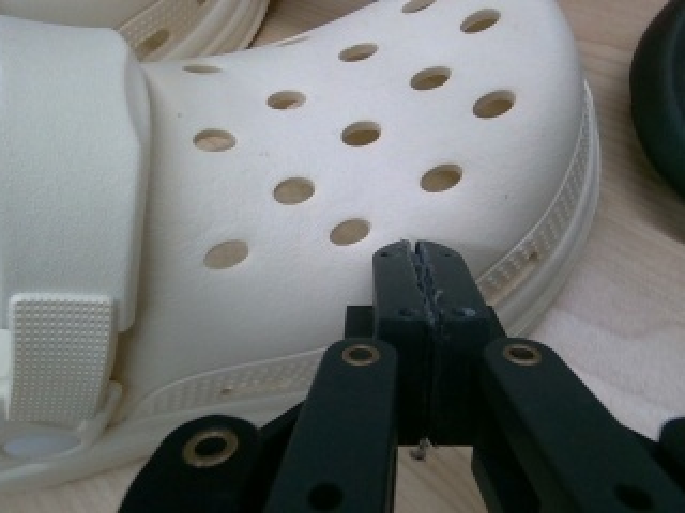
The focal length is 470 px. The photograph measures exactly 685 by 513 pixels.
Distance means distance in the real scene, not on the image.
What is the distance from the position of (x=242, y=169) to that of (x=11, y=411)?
7.5cm

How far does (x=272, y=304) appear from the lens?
107mm

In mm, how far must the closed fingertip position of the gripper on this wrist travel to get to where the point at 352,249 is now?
17

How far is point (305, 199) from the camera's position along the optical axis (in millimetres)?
126

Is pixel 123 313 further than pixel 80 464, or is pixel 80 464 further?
pixel 80 464

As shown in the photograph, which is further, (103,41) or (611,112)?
(611,112)

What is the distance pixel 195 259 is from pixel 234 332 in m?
0.02

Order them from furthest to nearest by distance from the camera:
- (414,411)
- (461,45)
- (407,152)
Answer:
(461,45)
(407,152)
(414,411)

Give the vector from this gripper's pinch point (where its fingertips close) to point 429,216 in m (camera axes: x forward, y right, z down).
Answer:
(0.001, 0.004, -0.016)

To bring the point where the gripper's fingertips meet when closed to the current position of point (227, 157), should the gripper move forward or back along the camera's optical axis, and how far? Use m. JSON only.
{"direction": "forward", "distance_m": 0.019}

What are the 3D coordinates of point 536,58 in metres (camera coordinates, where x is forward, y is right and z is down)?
(0.132, 0.057, -0.058)

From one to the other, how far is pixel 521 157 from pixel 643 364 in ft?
0.24

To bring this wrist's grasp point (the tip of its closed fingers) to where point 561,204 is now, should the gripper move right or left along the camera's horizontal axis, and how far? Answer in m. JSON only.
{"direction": "right", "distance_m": 0.043}

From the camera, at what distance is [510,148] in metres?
0.12

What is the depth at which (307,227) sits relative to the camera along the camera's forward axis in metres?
0.12

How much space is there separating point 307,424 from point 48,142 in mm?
81

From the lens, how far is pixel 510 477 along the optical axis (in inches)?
2.54

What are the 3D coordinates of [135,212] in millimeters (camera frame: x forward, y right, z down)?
(96, -41, -9)

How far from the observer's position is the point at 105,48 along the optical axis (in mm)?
106

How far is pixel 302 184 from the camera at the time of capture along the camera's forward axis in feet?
0.42

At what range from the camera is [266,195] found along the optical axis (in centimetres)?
12.2

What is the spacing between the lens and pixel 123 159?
4.40 inches

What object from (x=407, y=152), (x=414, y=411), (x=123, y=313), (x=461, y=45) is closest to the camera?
(x=414, y=411)

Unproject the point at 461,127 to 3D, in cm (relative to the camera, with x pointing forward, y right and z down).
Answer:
(12.6, 3.3, -3.6)

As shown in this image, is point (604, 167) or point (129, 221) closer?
point (129, 221)

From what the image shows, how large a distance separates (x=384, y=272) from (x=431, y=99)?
71 millimetres
